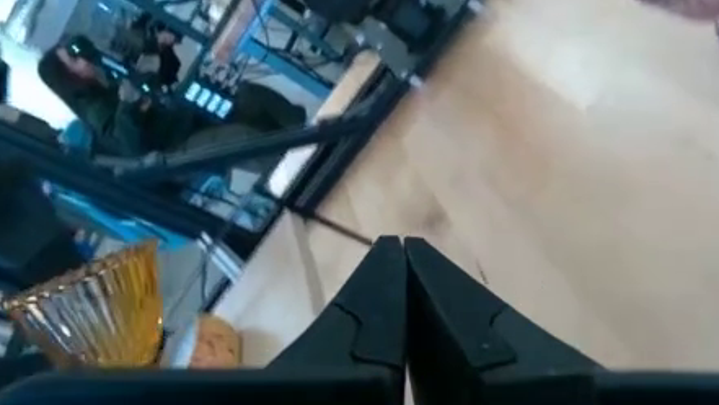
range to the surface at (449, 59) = 594 mm.
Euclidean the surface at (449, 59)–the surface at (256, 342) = 387 mm.
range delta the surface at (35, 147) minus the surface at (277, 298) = 221 mm.
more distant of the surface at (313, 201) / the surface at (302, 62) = The surface at (302, 62).
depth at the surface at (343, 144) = 673 mm.
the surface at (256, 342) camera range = 357 mm.
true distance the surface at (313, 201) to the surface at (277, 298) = 348 mm.
